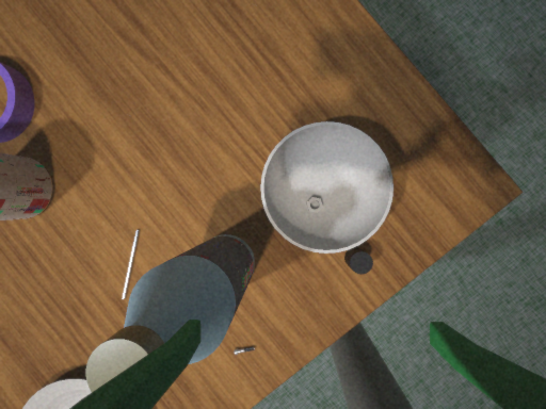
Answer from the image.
* **the bottle at pixel 177,300 depth (from camera):** 0.153 m.
* **the bowl at pixel 331,178 distance to camera:** 0.314 m.
* **the cap at pixel 358,260 depth estimate:** 0.290 m.
* **distant one of pixel 219,331, the bolt at pixel 243,350:** The bolt at pixel 243,350.
* **range to the nut at pixel 315,210:** 0.306 m.
* **pixel 504,182 camera depth:** 0.309 m.
* **closest between pixel 242,254 and pixel 198,221:** Pixel 242,254.
